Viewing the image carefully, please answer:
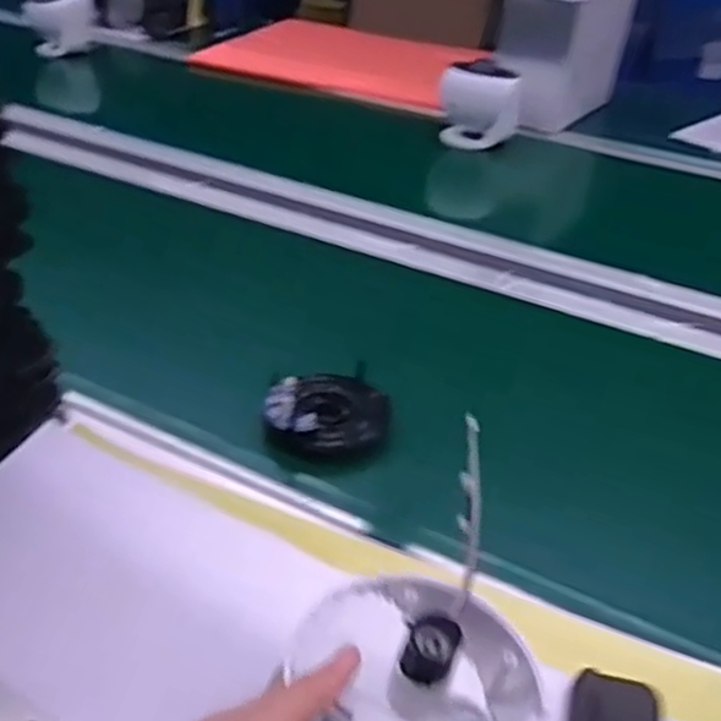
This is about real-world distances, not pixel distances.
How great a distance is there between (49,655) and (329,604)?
0.24 m

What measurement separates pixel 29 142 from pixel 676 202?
3.545 feet

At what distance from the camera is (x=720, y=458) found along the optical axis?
0.88 meters

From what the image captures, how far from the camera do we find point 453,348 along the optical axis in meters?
0.94

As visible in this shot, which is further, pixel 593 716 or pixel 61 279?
pixel 61 279

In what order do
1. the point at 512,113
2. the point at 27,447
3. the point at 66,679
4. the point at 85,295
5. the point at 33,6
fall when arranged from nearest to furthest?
1. the point at 66,679
2. the point at 27,447
3. the point at 85,295
4. the point at 512,113
5. the point at 33,6

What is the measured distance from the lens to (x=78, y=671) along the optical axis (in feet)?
1.71

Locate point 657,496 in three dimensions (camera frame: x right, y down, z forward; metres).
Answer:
(0.324, 0.150, 0.903)

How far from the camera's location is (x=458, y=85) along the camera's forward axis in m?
1.26

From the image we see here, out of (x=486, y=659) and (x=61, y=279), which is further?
(x=61, y=279)

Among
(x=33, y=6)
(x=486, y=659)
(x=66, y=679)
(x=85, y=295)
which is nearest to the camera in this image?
(x=486, y=659)

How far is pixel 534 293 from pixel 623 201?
552 mm

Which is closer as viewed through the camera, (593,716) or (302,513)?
(593,716)

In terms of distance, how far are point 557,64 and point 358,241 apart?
59.2 cm

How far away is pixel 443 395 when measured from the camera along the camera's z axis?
0.95m

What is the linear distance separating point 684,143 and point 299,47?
768 mm

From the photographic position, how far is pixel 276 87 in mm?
1537

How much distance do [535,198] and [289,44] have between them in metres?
0.64

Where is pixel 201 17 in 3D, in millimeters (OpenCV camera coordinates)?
(-351, -748, 1847)

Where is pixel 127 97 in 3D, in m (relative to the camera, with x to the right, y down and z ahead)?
(-0.471, -0.528, 1.685)

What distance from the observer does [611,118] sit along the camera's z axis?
1504 millimetres

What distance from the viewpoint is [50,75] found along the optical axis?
1.61 metres

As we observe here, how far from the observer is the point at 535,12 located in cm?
124.8
